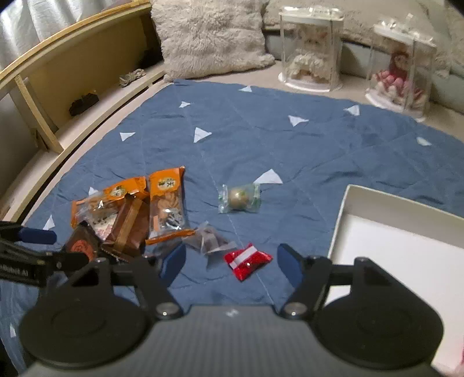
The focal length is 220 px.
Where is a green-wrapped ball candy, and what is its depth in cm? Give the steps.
Location: (239, 198)
Opposite edges: (218, 199), (260, 197)
Size in pixels = √((260 - 218)² + (199 - 197)²) = 42 px
True size ≈ 5.9 cm
Distance = focal length × true size / size in pixels = 220 × 5.9 / 42 = 30.9 cm
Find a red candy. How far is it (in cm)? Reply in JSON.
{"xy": [248, 261], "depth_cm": 23.1}
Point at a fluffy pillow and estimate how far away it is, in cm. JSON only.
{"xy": [208, 38], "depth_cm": 50.5}
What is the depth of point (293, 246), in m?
0.245
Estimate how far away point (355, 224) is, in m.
0.240
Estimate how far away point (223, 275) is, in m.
0.236
